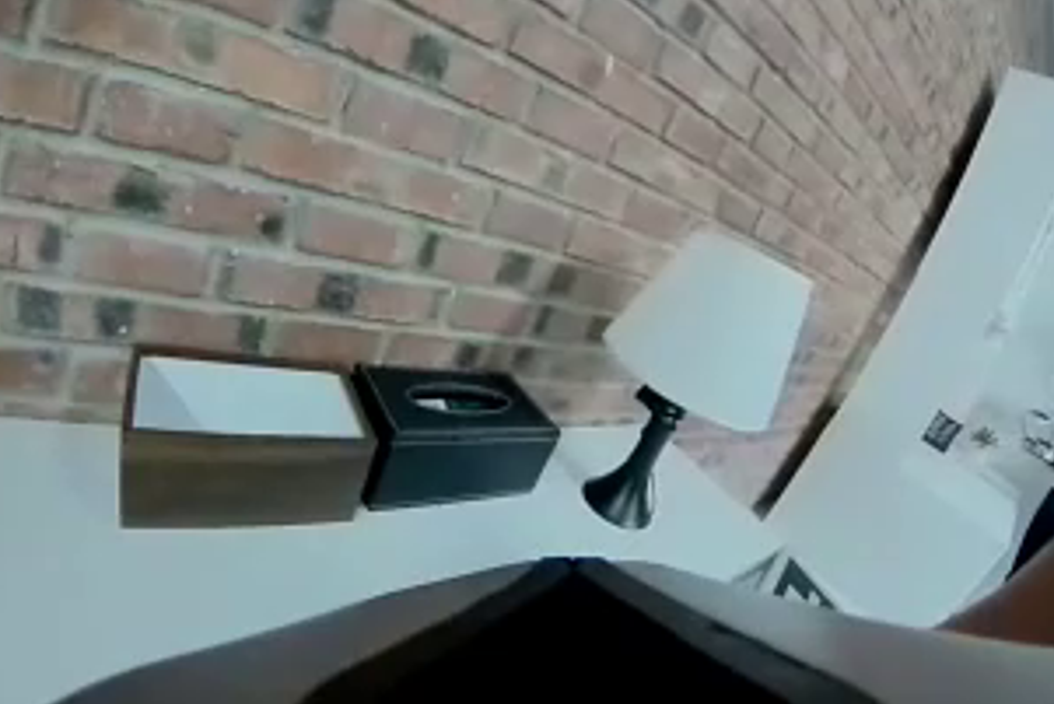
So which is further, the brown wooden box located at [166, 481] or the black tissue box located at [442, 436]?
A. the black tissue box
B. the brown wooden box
A
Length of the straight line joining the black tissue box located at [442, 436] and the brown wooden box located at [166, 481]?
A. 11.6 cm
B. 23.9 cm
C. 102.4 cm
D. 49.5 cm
B
